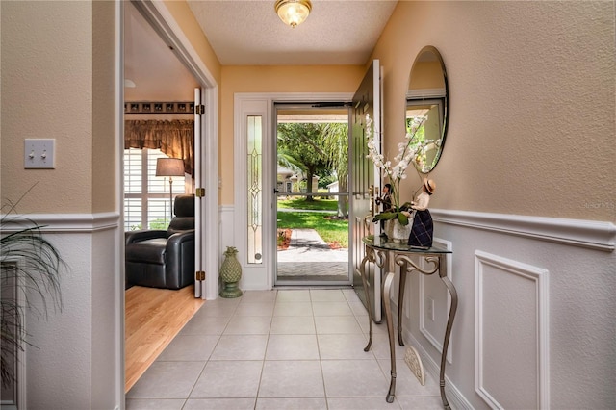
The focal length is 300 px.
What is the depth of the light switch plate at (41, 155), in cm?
117.0
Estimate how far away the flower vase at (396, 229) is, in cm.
163.9
